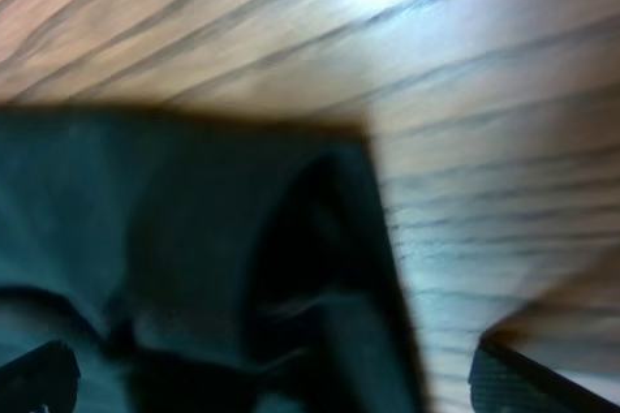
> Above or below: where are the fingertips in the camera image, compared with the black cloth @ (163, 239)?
below
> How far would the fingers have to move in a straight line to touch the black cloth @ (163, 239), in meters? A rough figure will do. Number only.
0.05
